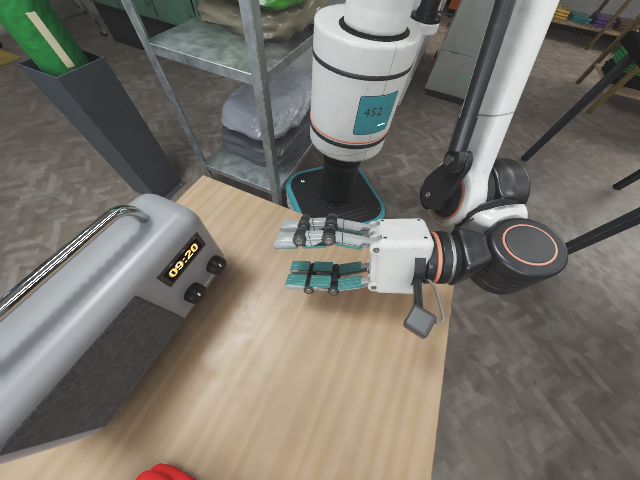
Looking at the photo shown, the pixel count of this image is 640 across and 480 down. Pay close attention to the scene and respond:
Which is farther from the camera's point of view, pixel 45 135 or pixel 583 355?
pixel 45 135

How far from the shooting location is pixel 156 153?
1.193m

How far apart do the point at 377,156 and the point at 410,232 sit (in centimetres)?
158.2

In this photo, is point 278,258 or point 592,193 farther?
point 592,193

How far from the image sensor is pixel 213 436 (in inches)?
11.03

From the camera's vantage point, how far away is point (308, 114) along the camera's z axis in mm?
1367

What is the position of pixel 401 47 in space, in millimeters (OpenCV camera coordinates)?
(196, -463, 539)

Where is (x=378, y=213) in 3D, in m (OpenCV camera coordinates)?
(0.298, -0.135, 1.143)

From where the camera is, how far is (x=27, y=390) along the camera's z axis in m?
0.174

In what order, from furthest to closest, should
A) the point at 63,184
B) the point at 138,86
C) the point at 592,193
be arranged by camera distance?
the point at 138,86 → the point at 592,193 → the point at 63,184

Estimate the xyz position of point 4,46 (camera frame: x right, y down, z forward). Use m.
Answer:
(-2.921, -1.792, 2.076)

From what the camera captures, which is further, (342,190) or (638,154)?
(638,154)

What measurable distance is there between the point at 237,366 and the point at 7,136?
2.464 meters

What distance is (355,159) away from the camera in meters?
0.807

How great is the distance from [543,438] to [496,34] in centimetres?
139.5

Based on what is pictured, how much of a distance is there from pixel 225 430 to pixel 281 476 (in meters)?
0.086

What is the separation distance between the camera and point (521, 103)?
7.316ft

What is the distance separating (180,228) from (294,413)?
27.7 centimetres

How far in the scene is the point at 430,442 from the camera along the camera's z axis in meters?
0.292

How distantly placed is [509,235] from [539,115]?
2.933 m

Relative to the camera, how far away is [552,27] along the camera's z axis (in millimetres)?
3508

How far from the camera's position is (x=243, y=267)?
39.5 cm

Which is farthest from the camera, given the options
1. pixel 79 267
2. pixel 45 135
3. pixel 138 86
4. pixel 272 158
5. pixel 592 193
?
pixel 138 86
